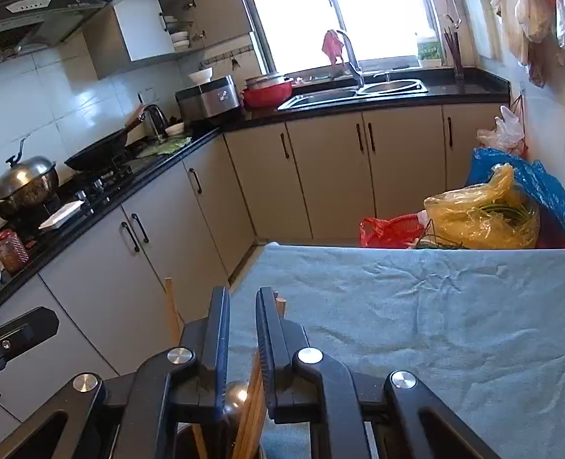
For this image, determine the depth of the spot at column 480, row 121. Give it in millimetres. No need to be exact. Format: JSON
Answer: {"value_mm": 1051}
Give me the range from the camera to the spot at column 95, row 273. Give it in millimetres. No need to be exact. Format: JSON
Answer: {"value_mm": 846}
Which one is more distant from the lens: the spot at column 302, row 206 or the spot at column 16, row 144? Format: JSON
Answer: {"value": "spot at column 302, row 206"}
What's the camera depth reading for the spot at column 156, row 452? Give it in millimetres. No need to be exact. Format: JSON
Answer: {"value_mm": 43}
The spot at column 156, row 452 and the spot at column 302, row 206: distance? Give it in millimetres. No need to be exact. Format: JSON
Answer: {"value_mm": 1600}
